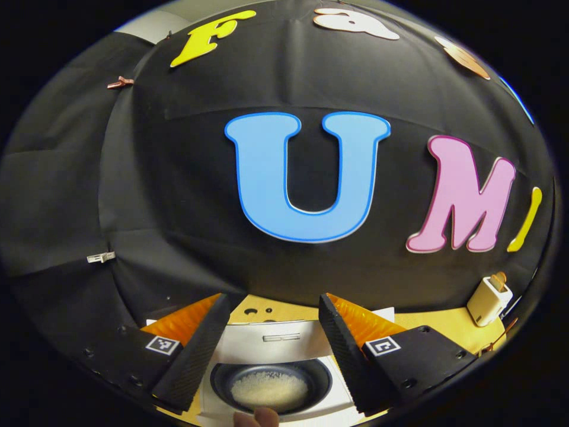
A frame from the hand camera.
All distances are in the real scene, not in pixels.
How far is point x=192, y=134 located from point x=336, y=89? Around 14.3 inches
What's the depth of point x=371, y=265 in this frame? Around 16.9 inches
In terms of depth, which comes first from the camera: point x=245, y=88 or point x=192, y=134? Point x=245, y=88
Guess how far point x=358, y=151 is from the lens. Around 13.1 inches
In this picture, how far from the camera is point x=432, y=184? Around 12.3 inches
